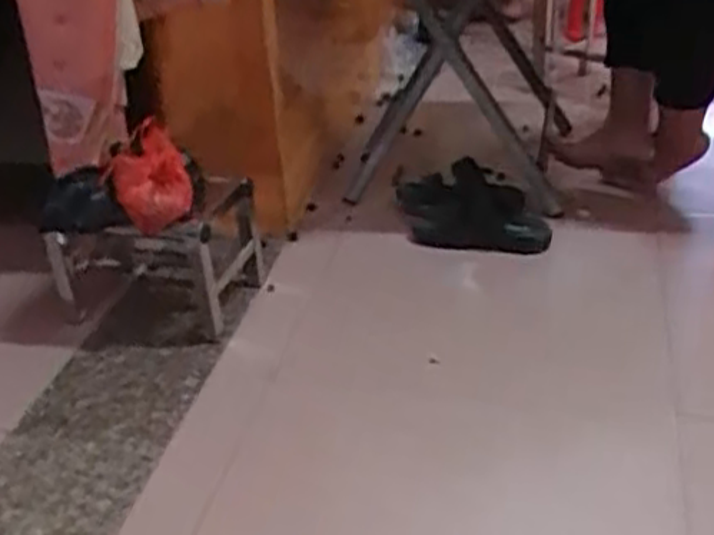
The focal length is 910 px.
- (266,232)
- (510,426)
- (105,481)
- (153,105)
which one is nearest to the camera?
(105,481)

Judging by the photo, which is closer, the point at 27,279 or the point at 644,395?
the point at 644,395

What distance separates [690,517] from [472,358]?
1.324 feet

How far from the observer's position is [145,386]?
57.78 inches

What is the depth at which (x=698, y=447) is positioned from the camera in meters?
1.320

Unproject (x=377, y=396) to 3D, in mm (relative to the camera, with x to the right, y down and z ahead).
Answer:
(32, 208, 1463)

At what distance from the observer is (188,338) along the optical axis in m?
1.620

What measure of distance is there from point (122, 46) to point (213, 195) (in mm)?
320

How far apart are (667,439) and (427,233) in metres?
0.687

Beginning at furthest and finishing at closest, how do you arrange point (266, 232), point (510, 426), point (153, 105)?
point (266, 232)
point (153, 105)
point (510, 426)

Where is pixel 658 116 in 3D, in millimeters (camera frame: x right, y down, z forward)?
(546, -273, 1632)

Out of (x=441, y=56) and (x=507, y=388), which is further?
(x=441, y=56)

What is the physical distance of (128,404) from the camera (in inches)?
56.33

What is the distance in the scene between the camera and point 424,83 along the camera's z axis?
227.6 cm

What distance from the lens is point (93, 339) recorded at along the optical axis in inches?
65.40

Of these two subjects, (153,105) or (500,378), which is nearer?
(500,378)

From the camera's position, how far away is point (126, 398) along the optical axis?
1443 millimetres

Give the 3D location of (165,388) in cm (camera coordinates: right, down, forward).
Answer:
(-31.1, 19.7, 149.0)

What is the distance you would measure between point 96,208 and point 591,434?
0.886 meters

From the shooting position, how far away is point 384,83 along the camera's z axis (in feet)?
9.340

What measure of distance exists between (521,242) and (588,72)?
2.938 feet

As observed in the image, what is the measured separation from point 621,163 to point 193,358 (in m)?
0.911

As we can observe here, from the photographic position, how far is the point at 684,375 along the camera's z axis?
1.361m
